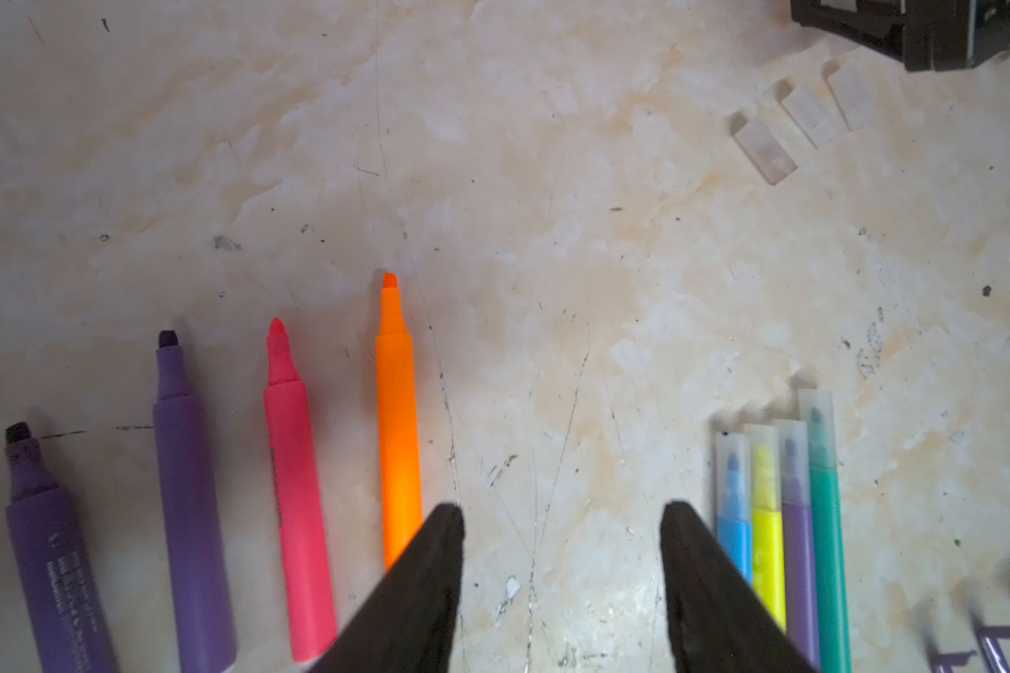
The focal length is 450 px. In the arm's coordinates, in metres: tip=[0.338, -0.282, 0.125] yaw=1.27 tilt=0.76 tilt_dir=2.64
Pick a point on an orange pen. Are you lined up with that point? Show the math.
Orange pen: pixel (394, 347)
Spot straight below the gripper: (512, 466)
Offset right in the picture ≈ -0.052 m
Offset up in the picture ≈ 0.047 m
Picture right, in the arm's axes = (cos(yaw), sin(yaw)) = (cos(1.27), sin(1.27)) = (0.296, 0.955)
Picture up, in the arm's axes = (-sin(yaw), cos(yaw)) = (-0.955, 0.296)
Move = offset right × picture right + offset up × picture up = -0.052 × (0.296, 0.955) + 0.047 × (-0.955, 0.296) = (-0.060, -0.036) m
Goal = tip + move = (0.338, -0.282) + (-0.060, -0.036) = (0.278, -0.318) m
Distance to move = √((-0.060)² + (-0.036)²) = 0.070 m
Lined up (within 0.02 m)? 0.070 ≥ 0.02, so no
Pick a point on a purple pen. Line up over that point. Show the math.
Purple pen: pixel (194, 541)
Spot straight below the gripper: (512, 466)
Offset right in the picture ≈ -0.117 m
Offset up in the picture ≈ -0.022 m
Picture right, in the arm's axes = (cos(yaw), sin(yaw)) = (cos(1.27), sin(1.27)) = (0.296, 0.955)
Picture up, in the arm's axes = (-sin(yaw), cos(yaw)) = (-0.955, 0.296)
Move = offset right × picture right + offset up × picture up = -0.117 × (0.296, 0.955) + (-0.022) × (-0.955, 0.296) = (-0.014, -0.118) m
Goal = tip + move = (0.338, -0.282) + (-0.014, -0.118) = (0.324, -0.400) m
Distance to move = √((-0.014)² + (-0.118)²) = 0.119 m
Lined up before the move (within 0.02 m)? 0.119 ≥ 0.02, so no
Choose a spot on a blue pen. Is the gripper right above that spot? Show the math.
Blue pen: pixel (732, 443)
Spot straight below the gripper: (512, 466)
Offset right in the picture ≈ 0.102 m
Offset up in the picture ≈ 0.008 m
Picture right, in the arm's axes = (cos(yaw), sin(yaw)) = (cos(1.27), sin(1.27)) = (0.296, 0.955)
Picture up, in the arm's axes = (-sin(yaw), cos(yaw)) = (-0.955, 0.296)
Move = offset right × picture right + offset up × picture up = 0.102 × (0.296, 0.955) + 0.008 × (-0.955, 0.296) = (0.023, 0.100) m
Goal = tip + move = (0.338, -0.282) + (0.023, 0.100) = (0.361, -0.182) m
Distance to move = √(0.023² + 0.100²) = 0.103 m
Lined up (within 0.02 m)? 0.103 ≥ 0.02, so no
